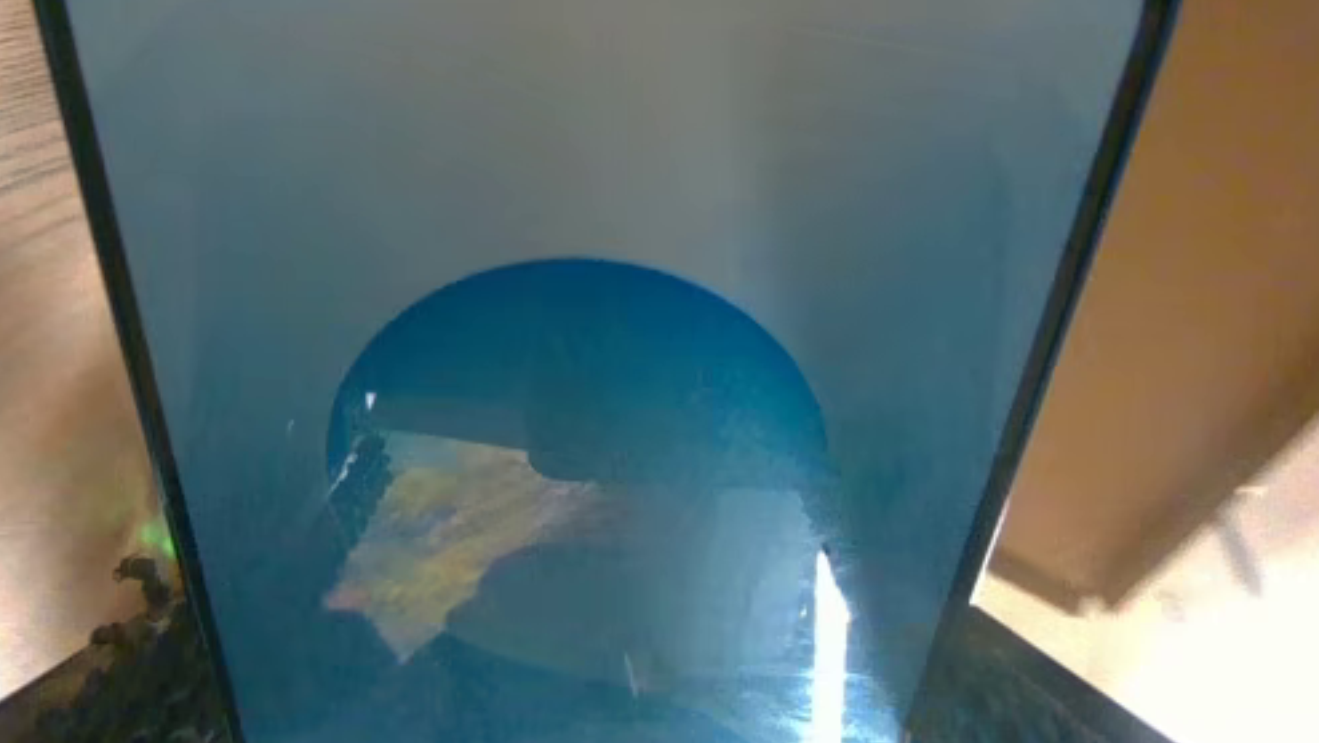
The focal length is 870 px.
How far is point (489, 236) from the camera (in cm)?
6.8
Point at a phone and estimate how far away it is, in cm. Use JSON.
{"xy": [599, 156], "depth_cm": 6.5}
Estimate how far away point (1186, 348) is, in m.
0.829
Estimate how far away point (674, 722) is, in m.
0.091
